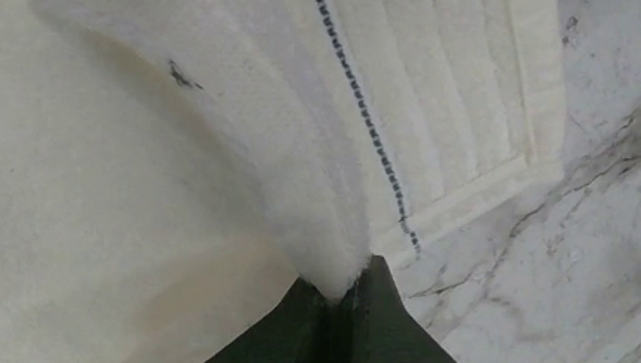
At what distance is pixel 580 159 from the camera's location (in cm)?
25.2

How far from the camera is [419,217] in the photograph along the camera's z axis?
9.23 inches

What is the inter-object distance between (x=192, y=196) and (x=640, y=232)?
8.08 inches

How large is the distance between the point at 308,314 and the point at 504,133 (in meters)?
0.148

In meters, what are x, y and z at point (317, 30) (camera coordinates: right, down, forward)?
(0.000, -0.045, 0.193)

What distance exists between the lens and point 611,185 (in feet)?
0.867

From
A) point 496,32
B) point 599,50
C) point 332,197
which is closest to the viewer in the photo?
point 332,197

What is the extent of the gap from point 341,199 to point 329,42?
0.216 feet

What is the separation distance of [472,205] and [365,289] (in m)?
0.133

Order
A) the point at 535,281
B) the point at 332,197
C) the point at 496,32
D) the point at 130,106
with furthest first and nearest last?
the point at 535,281
the point at 496,32
the point at 130,106
the point at 332,197

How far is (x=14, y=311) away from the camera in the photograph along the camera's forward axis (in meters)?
0.194

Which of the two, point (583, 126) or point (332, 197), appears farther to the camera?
point (583, 126)

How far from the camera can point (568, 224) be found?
26.6 cm

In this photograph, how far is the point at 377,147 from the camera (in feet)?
0.709

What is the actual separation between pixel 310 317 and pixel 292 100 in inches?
2.63

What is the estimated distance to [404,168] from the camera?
0.730 feet

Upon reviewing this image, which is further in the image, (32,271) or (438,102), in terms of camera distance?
(438,102)

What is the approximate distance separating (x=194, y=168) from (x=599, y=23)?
15.3 cm

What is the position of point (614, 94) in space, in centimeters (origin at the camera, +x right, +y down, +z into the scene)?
(11.5, -3.4, 24.4)

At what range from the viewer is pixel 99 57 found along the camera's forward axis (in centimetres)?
17.2

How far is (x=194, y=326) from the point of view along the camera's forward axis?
0.207 meters

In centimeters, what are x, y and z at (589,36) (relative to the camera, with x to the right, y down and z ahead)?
(9.8, -5.3, 22.9)

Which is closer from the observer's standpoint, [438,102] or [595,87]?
[438,102]
